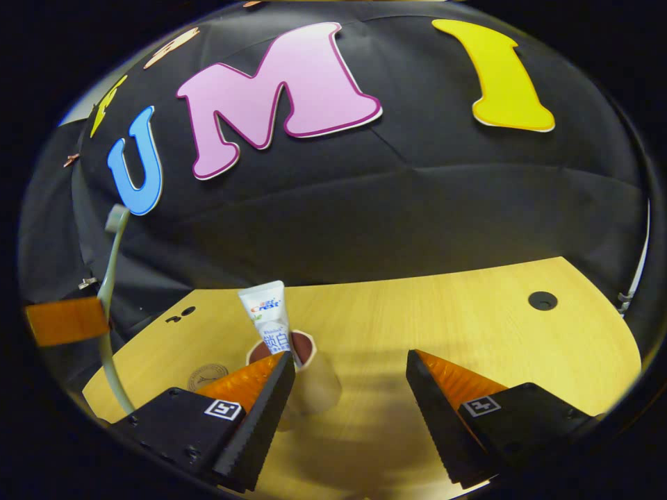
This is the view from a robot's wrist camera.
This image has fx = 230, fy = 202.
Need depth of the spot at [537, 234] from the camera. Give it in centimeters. The spot at [537, 234] lies at roughly 28 centimetres from the camera.
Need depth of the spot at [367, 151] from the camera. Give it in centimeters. The spot at [367, 151] lies at roughly 30 centimetres from the camera.
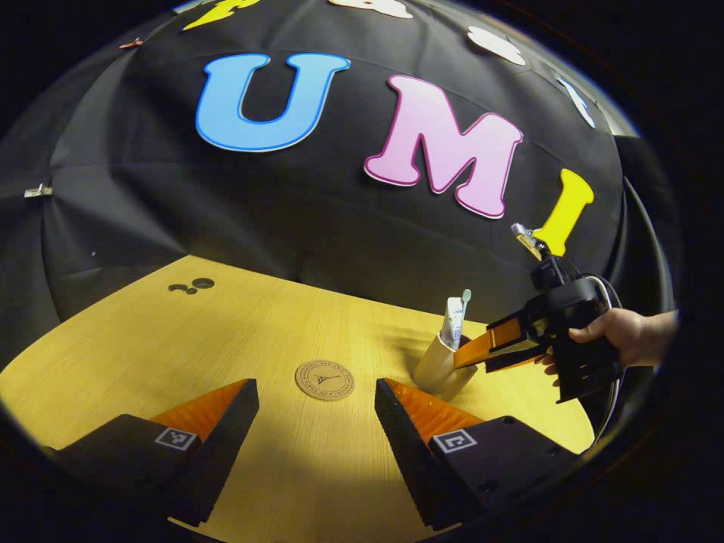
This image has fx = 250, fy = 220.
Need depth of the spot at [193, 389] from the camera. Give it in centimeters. The spot at [193, 389] lies at roughly 20 centimetres from the camera.
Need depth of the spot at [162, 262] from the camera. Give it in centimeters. The spot at [162, 262] lies at roughly 48 centimetres from the camera.
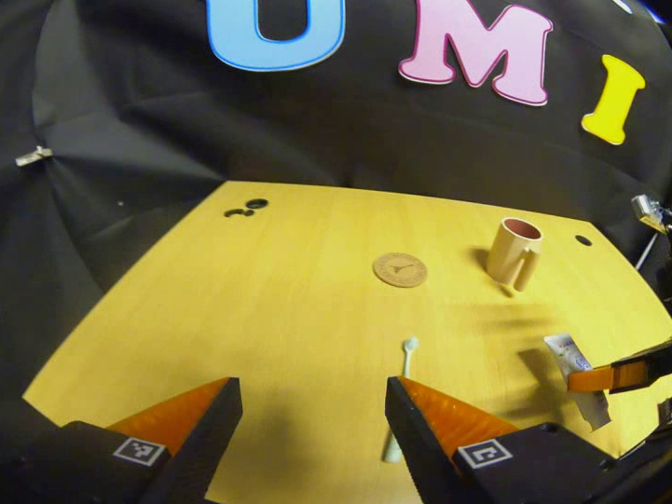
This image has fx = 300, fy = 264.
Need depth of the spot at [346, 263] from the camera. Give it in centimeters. The spot at [346, 263] lies at roughly 48 centimetres from the camera.
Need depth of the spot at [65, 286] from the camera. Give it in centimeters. The spot at [65, 286] lies at roughly 50 centimetres from the camera.
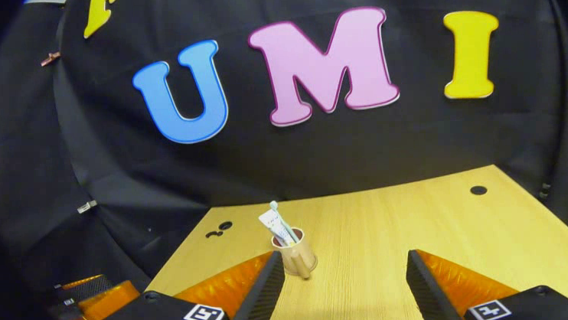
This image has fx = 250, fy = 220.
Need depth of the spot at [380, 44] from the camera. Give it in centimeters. The spot at [380, 44] lies at roughly 51 centimetres from the camera.
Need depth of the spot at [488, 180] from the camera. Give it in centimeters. The spot at [488, 180] lies at roughly 57 centimetres from the camera.
